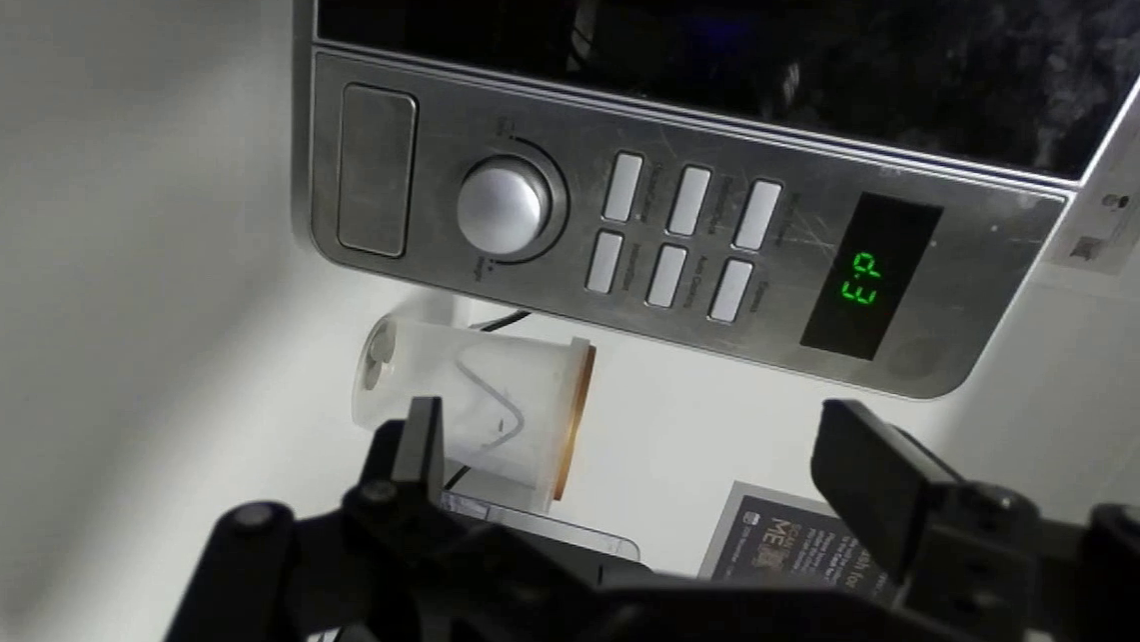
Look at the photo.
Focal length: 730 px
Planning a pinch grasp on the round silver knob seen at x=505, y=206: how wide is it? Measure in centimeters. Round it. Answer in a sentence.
The span of the round silver knob seen at x=505, y=206 from edge to edge is 3 centimeters.
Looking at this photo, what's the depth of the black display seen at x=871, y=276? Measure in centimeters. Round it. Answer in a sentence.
In this image, the depth of the black display seen at x=871, y=276 is roughly 23 centimeters.
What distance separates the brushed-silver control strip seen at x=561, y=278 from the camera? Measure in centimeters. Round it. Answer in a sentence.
In camera coordinates, the brushed-silver control strip seen at x=561, y=278 has a depth of 25 centimeters.
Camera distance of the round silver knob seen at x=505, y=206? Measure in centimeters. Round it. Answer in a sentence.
Along the camera's viewing axis, the round silver knob seen at x=505, y=206 is 23 centimeters out.
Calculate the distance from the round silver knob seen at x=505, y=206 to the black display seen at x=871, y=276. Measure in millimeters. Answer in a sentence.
A string stretched from the round silver knob seen at x=505, y=206 to the black display seen at x=871, y=276 would measure 115 millimeters.
